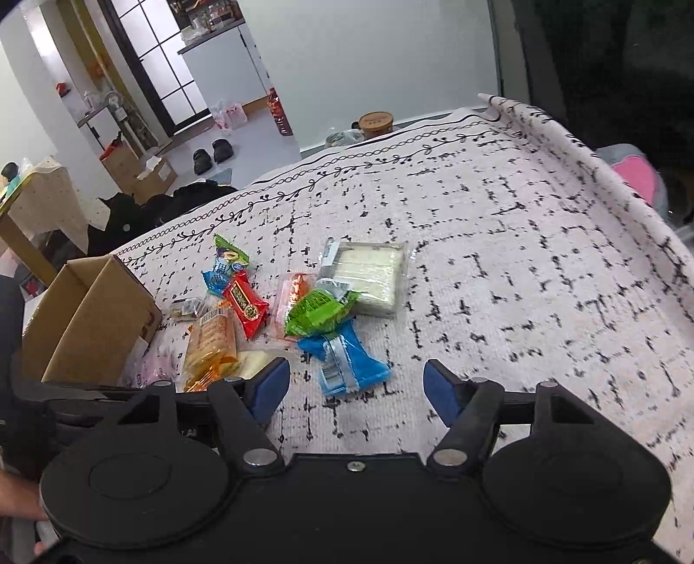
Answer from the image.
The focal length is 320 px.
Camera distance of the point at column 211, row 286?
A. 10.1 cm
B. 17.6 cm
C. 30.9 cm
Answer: C
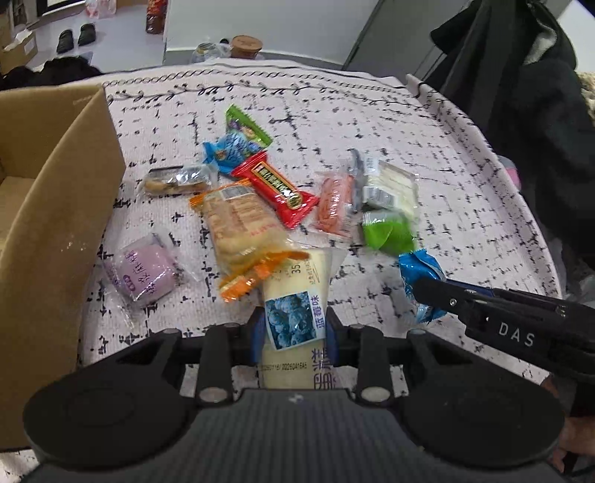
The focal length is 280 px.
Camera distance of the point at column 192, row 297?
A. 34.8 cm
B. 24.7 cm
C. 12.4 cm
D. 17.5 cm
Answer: D
